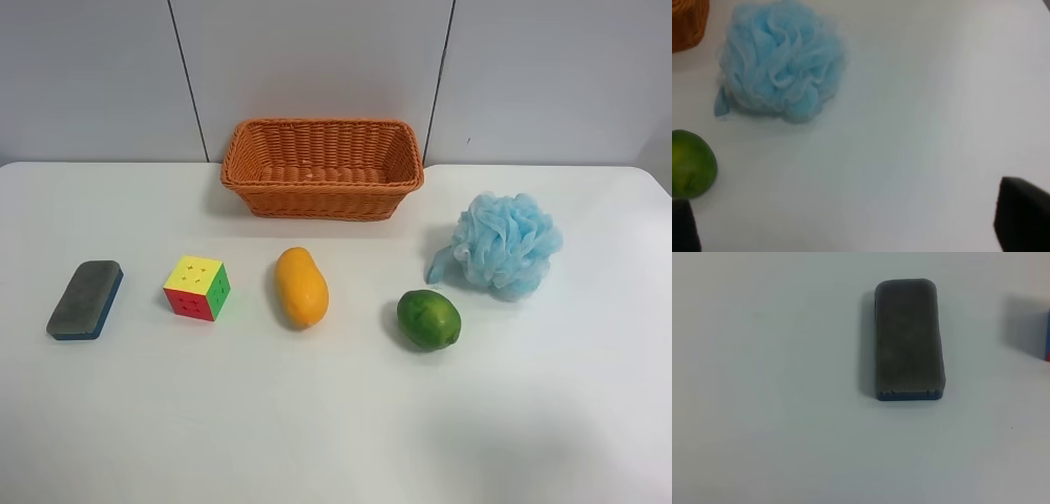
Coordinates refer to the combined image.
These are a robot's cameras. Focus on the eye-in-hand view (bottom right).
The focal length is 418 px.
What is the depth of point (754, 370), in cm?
42.1
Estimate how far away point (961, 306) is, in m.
0.459
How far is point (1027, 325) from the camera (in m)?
0.438
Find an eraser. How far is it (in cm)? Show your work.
Location: (907, 339)
Edges: (875, 340), (940, 339)
Apparent span = √((940 - 875)² + (340 - 339)²) = 65 px
Real span ≈ 6.3 cm
Depth = focal length · real span / apparent span = 418 · 6.3 / 65 = 40.5 cm
